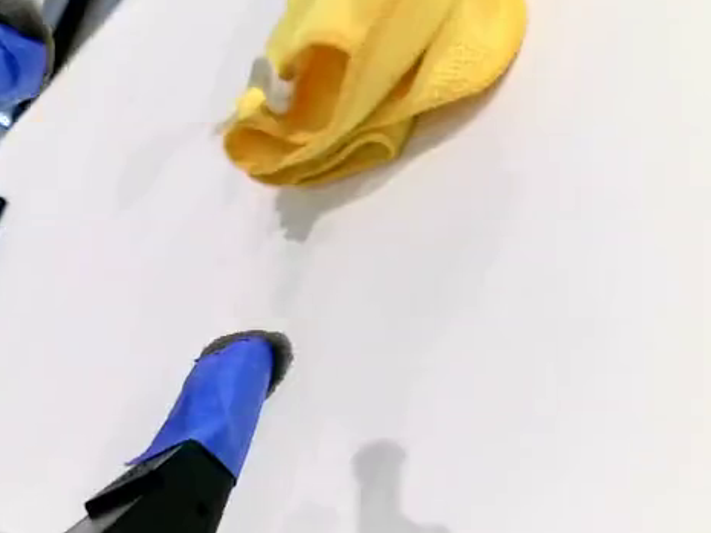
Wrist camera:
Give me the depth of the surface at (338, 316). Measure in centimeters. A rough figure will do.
Approx. 26 cm
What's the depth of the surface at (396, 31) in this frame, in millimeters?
Approx. 256 mm
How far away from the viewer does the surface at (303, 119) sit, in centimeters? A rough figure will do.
Approx. 29 cm
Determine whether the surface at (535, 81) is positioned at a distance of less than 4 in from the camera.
No
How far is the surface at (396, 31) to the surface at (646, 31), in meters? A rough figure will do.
Approx. 0.08 m
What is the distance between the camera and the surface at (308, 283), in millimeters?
Approx. 285 mm
